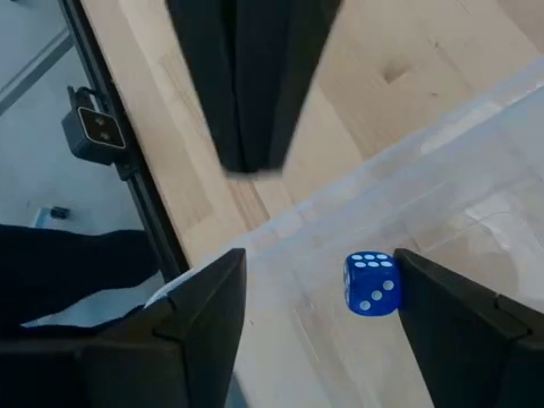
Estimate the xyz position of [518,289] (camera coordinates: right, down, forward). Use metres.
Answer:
(0.165, 0.057, 0.238)

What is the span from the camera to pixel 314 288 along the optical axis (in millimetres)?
297

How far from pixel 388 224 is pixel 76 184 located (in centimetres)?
158.4

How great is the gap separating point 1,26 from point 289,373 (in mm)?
2422

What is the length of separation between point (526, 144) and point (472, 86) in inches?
2.23

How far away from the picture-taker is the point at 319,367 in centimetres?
28.8

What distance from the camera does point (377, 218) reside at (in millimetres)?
282

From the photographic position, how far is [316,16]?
66 millimetres

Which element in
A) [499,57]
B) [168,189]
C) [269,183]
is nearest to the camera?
[499,57]

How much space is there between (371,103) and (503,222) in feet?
0.43

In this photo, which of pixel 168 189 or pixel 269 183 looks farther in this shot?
pixel 168 189

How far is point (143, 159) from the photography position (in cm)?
39.2

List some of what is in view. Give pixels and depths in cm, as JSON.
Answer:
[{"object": "small blue die", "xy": [372, 282], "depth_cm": 10.0}]

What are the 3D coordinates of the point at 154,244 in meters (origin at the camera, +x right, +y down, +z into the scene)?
(-0.114, 0.039, 0.365)

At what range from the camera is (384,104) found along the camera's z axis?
289 mm

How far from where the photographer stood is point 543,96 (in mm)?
243

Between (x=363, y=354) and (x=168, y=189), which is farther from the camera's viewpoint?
(x=168, y=189)

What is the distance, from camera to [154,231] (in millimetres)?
369
